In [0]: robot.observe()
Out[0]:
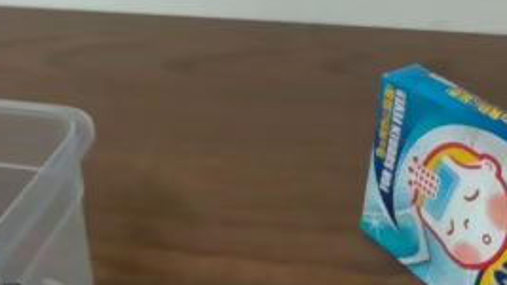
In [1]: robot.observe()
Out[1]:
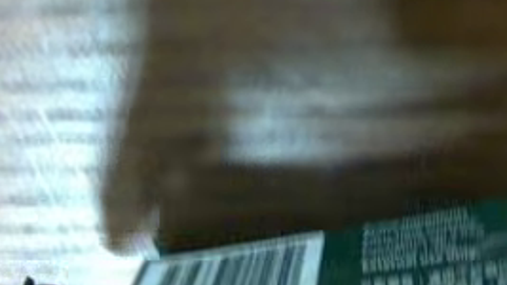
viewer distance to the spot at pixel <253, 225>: 104 mm
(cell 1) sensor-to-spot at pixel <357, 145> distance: 93 mm
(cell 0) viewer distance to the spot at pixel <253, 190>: 390 mm
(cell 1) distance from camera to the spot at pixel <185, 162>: 100 mm
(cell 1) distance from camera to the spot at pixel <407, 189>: 95 mm
